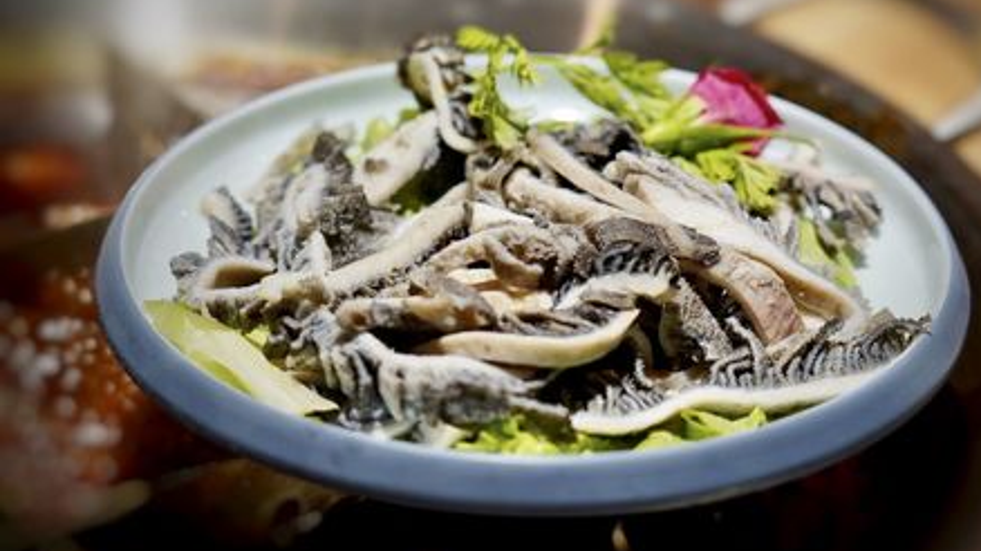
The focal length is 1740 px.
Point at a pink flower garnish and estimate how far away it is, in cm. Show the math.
Pixel: (735, 101)
Endpoints: (699, 77), (773, 128)
Apparent size = sqrt((773 - 699)^2 + (128 - 77)^2) = 90 px
Actual size ≈ 2.9 cm
Depth = focal length * actual size / apparent size = 1740 * 2.9 / 90 = 56.1 cm
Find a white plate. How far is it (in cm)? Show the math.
Pixel: (514, 482)
Endpoints: (97, 287), (944, 368)
Apparent size = sqrt((944 - 97)^2 + (368 - 287)^2) = 851 px
Actual size ≈ 20.4 cm
Depth = focal length * actual size / apparent size = 1740 * 20.4 / 851 = 41.7 cm
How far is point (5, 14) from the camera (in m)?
0.74
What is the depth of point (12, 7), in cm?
74.5
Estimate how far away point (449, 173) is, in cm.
52.2
